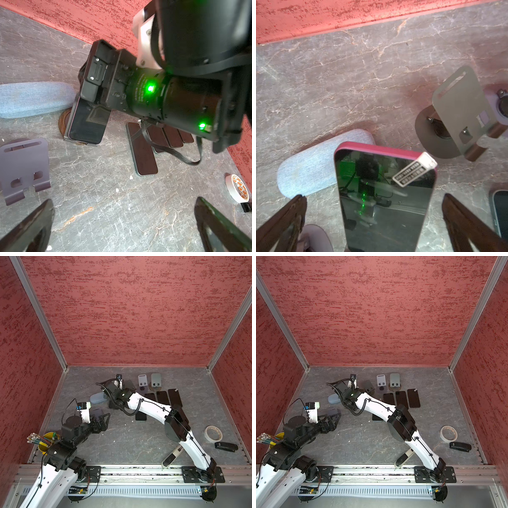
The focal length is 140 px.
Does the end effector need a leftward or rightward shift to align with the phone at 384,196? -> Right
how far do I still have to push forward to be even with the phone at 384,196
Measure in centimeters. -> 1.1 cm
